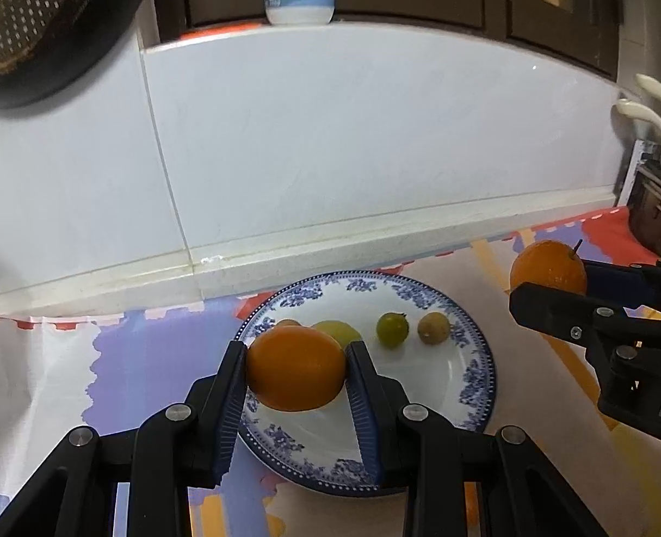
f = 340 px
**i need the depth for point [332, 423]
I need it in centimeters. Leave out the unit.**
22.3

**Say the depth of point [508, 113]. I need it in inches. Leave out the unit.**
12.1

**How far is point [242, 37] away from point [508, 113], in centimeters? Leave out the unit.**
28.6

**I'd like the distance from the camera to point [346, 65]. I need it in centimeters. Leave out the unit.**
23.6

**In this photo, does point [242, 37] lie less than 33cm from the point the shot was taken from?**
Yes

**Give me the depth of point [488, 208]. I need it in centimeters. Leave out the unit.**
37.3

